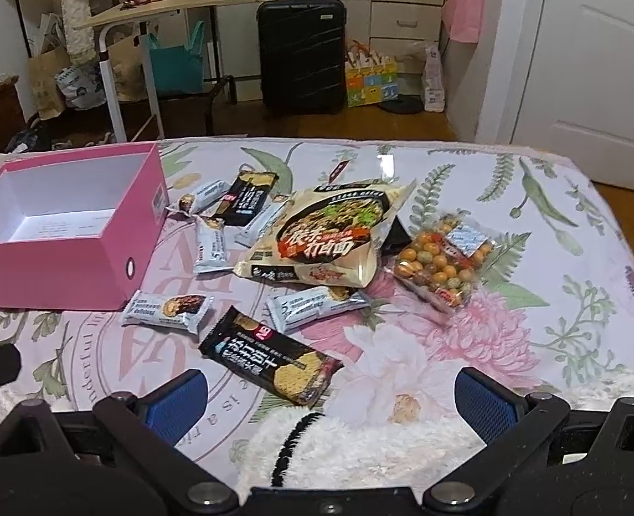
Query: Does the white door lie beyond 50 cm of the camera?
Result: yes
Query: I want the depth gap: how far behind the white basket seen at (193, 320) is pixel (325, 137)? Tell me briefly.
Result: I can't answer that: there isn't a white basket in the photo.
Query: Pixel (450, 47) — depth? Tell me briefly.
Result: It's about 161.7 cm away.
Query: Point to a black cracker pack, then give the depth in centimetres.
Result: (269, 356), 37.5 cm
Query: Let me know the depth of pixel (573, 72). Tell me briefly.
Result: Roughly 117.3 cm.
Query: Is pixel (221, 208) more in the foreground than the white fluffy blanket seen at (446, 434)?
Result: no
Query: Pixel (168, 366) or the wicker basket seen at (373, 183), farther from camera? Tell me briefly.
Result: I can't answer that: there isn't a wicker basket in the photo.
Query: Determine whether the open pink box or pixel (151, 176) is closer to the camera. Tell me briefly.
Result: The open pink box, it seems.
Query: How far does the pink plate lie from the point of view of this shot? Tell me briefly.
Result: No pink plate in view, so I can't say.
